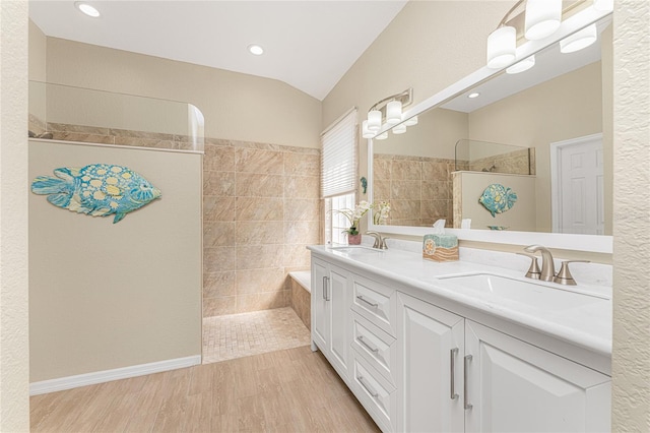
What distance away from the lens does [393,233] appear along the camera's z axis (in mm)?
2297

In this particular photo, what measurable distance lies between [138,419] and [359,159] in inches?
103

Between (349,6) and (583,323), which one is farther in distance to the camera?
(349,6)

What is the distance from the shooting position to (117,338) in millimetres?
2057

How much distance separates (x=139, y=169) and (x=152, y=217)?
37cm

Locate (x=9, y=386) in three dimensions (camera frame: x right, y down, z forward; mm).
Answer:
(-486, 262, 425)

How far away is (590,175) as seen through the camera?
3.58 feet

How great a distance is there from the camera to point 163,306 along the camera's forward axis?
217cm

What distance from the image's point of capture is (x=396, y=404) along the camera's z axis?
124 cm

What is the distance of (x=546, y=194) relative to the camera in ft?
4.11

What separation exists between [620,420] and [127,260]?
2.55 metres

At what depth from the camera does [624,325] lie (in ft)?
1.22

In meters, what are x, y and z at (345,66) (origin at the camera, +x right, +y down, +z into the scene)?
(0.23, -1.64, 3.03)

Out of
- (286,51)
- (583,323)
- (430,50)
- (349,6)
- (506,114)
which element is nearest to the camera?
(583,323)

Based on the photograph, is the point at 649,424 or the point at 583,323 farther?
the point at 583,323

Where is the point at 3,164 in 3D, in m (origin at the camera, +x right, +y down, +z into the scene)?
(-0.48, -0.08, 0.41)

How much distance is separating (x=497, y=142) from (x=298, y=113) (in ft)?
9.14

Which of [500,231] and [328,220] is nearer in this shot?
[500,231]

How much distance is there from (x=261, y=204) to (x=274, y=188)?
273 millimetres

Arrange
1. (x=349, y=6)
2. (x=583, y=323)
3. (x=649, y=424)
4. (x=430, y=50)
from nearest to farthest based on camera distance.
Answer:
1. (x=649, y=424)
2. (x=583, y=323)
3. (x=430, y=50)
4. (x=349, y=6)

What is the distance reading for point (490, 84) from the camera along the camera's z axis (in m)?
1.48

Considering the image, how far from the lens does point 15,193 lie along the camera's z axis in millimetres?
444

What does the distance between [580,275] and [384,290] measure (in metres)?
0.76
